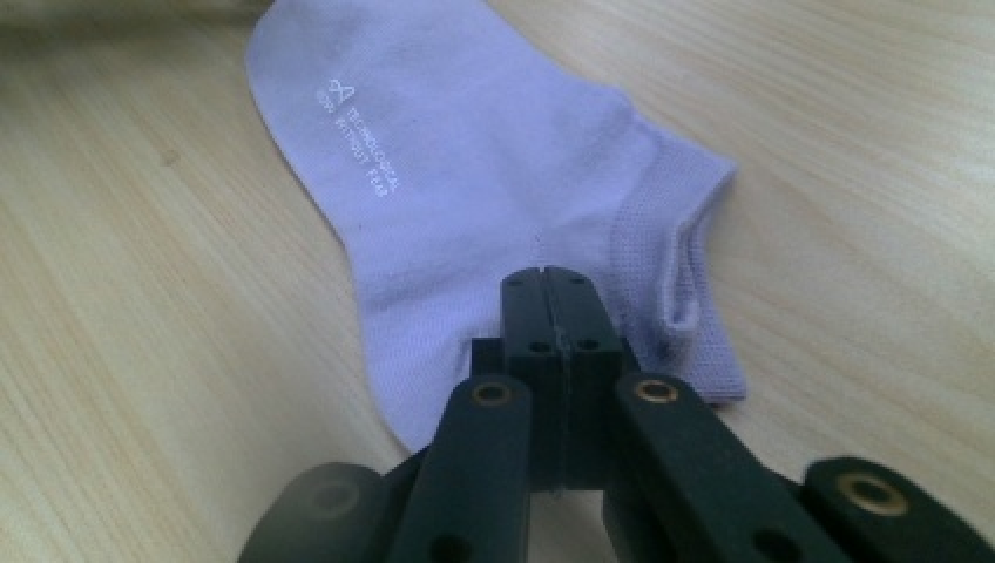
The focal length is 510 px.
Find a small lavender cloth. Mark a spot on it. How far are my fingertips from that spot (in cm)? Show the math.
Where the fingertips would meet: at (537, 310), depth ≈ 11.2 cm
Small lavender cloth: at (484, 167), depth ≈ 12.7 cm
Forward = object depth − fingertip depth = 12.7 − 11.2 = 1.5 cm
Right of the fingertips ≈ -1.2 cm
Down from the fingertips ≈ -3.5 cm
Total distance = √(forward² + right² + down²) = √(1.5² + (-1.2)² + (-3.5)²) = 4.0 cm
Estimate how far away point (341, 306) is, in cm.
12.0
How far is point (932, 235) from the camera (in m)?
0.123
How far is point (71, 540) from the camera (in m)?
0.101
